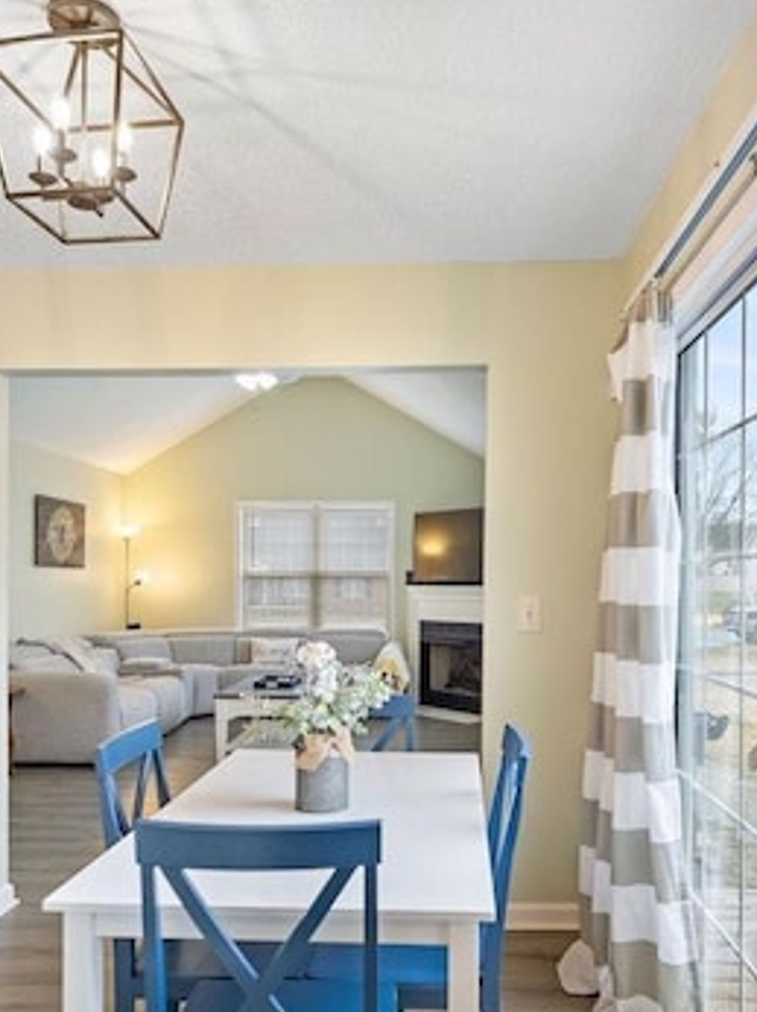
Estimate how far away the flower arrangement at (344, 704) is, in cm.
204.7
